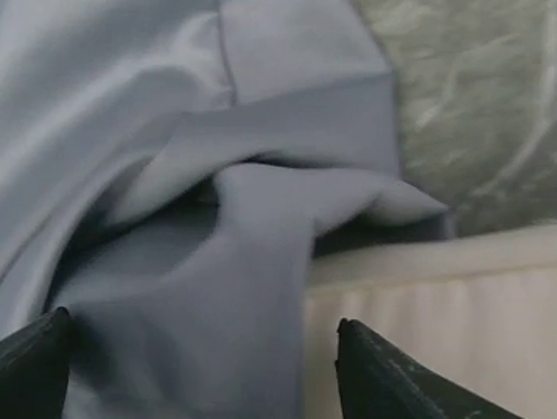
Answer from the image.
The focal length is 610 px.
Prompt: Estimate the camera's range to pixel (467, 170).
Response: About 22.7 centimetres.

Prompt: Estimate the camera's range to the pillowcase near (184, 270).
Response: About 15.2 centimetres.

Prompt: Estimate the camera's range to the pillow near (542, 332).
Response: About 15.7 centimetres.

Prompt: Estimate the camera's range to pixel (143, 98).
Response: About 21.4 centimetres.

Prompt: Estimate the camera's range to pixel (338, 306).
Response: About 15.9 centimetres.

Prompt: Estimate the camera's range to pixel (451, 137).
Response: About 22.6 centimetres.

